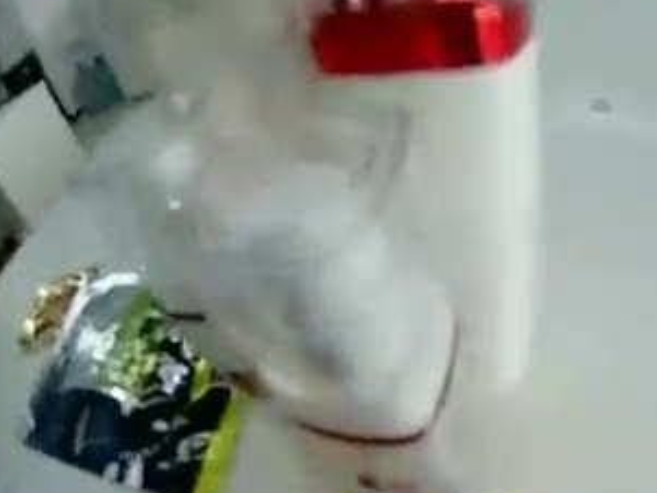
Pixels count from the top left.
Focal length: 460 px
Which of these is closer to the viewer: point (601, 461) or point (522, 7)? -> Point (522, 7).
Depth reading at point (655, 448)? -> Around 10.8 cm.
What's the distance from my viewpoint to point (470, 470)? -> Around 12.8 cm.
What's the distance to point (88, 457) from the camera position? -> Around 18.1 cm.
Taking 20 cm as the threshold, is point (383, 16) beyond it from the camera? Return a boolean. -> False
